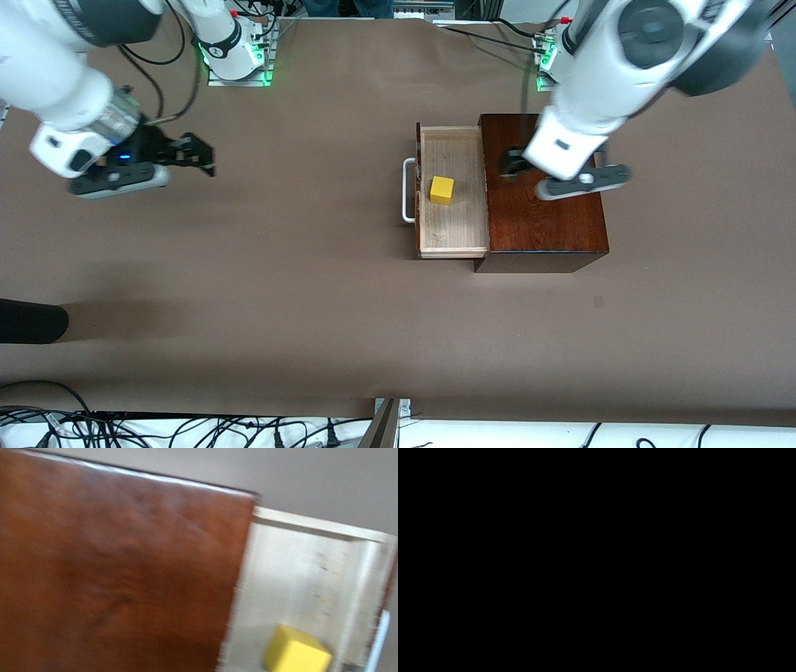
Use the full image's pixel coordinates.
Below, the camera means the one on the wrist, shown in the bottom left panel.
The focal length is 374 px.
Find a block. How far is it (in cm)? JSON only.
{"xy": [295, 657], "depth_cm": 39.8}
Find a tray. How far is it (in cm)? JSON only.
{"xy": [306, 587], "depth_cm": 44.0}
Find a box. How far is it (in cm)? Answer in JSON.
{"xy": [94, 616], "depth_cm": 34.4}
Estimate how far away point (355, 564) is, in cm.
41.6
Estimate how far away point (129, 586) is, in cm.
33.9
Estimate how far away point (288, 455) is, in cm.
52.6
